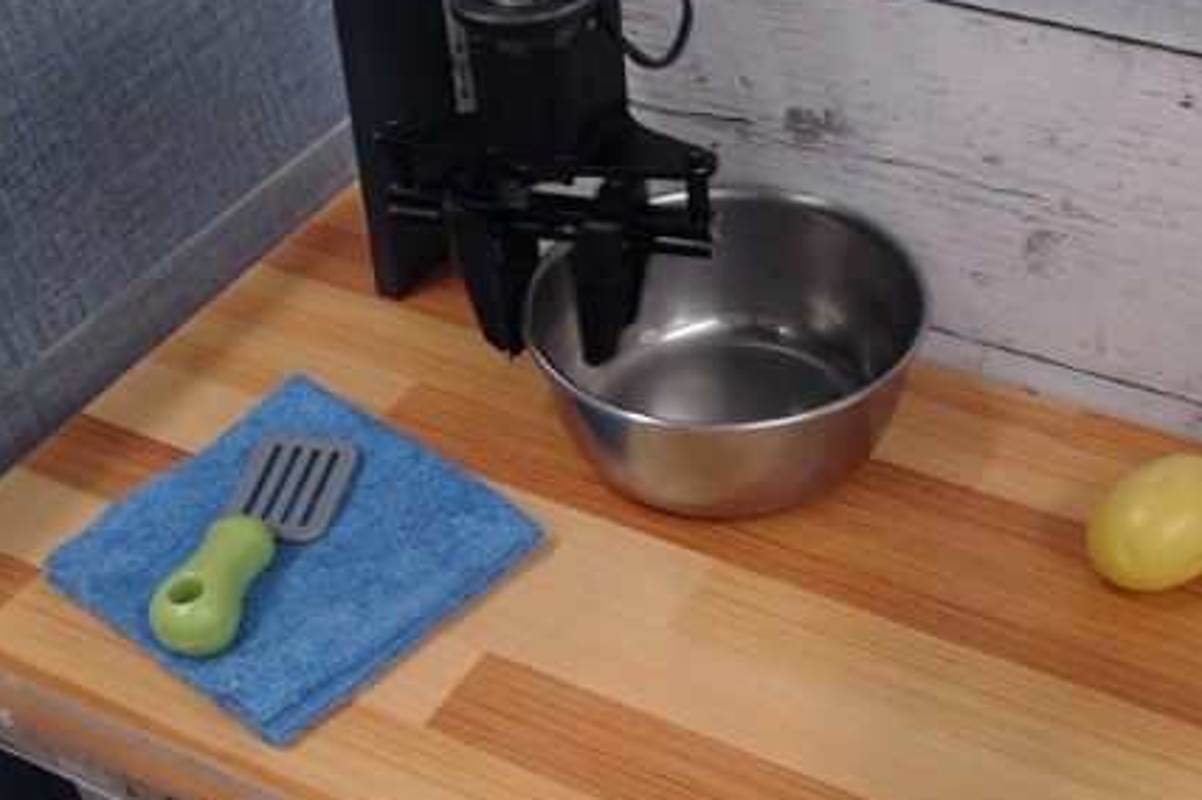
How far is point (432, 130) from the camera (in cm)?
49.3
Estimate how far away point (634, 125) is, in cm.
48.7
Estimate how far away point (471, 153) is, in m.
0.481
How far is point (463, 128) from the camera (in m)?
0.493
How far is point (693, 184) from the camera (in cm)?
47.4
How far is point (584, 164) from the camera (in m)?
0.471
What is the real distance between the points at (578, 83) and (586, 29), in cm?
1.5
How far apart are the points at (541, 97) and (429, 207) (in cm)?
6.1
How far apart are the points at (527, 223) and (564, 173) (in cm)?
2.8
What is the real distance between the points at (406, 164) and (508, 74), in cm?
5.5
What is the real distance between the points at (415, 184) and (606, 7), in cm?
7.8
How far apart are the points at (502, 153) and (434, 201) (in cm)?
3.6
